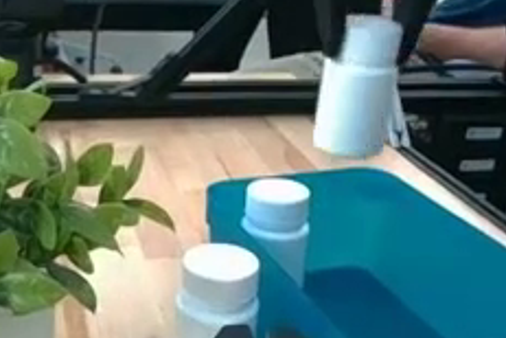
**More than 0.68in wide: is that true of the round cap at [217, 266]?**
yes

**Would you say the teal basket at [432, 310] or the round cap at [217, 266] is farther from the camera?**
the teal basket

